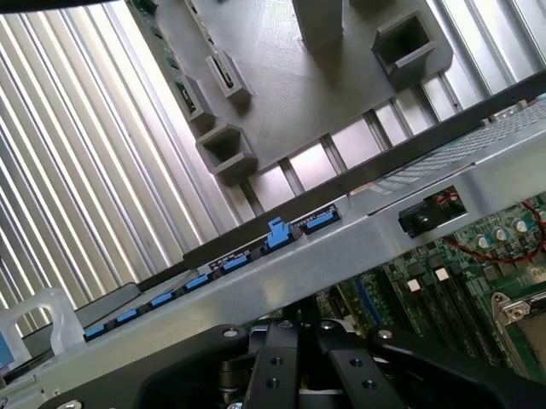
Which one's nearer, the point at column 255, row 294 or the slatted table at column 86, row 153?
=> The point at column 255, row 294
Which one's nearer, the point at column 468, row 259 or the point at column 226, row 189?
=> The point at column 468, row 259
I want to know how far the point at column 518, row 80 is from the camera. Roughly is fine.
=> 25 cm
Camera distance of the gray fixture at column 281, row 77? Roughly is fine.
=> 27 cm
